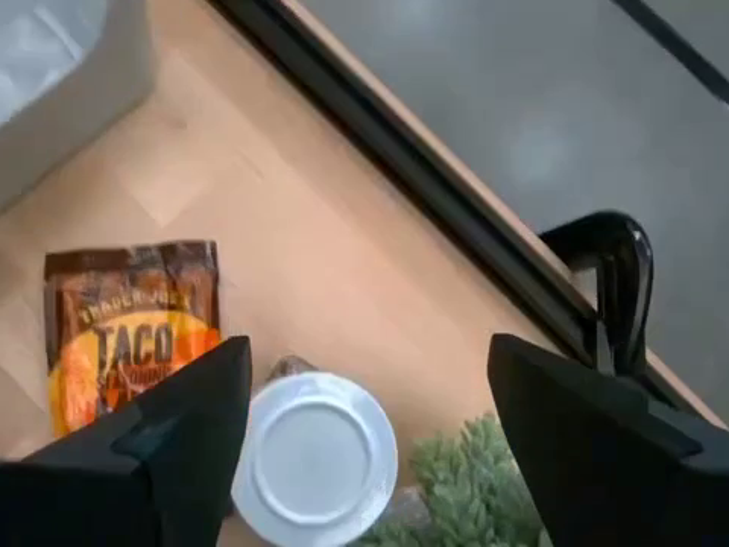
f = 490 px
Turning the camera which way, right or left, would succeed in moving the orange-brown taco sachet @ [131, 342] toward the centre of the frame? left
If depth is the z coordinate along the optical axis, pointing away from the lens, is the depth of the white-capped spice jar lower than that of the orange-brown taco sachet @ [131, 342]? yes
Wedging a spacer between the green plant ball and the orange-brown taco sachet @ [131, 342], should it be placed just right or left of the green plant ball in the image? left
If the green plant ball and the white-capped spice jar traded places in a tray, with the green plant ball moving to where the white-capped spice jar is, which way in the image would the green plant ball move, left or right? left
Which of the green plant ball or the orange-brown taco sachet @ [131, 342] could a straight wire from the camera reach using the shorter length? the green plant ball
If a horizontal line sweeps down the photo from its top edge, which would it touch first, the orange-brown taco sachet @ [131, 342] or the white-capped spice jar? the orange-brown taco sachet
